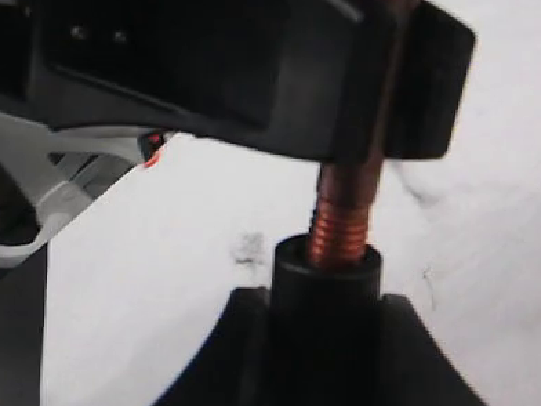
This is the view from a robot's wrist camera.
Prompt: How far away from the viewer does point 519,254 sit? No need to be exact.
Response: Around 30 cm.

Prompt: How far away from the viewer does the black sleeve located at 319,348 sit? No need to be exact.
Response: Around 10 cm.

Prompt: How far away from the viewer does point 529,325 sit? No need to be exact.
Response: Around 27 cm.

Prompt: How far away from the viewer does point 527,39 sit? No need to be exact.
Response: Around 41 cm.

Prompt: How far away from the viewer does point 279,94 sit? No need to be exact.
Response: Around 9 cm.

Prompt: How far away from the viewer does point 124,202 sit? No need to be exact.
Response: Around 66 cm.

